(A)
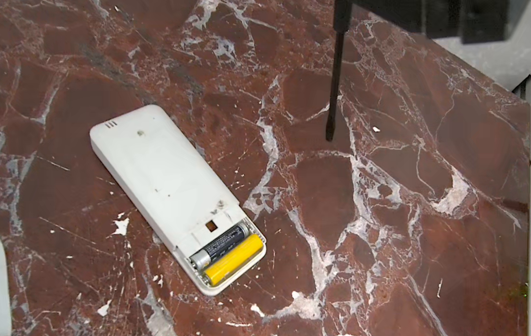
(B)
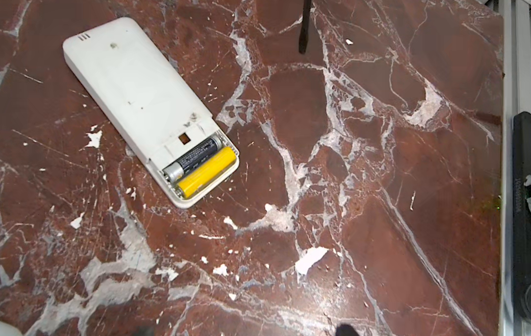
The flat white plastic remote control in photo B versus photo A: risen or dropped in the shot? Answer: risen
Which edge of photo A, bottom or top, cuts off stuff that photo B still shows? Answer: bottom
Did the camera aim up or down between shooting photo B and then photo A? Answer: up
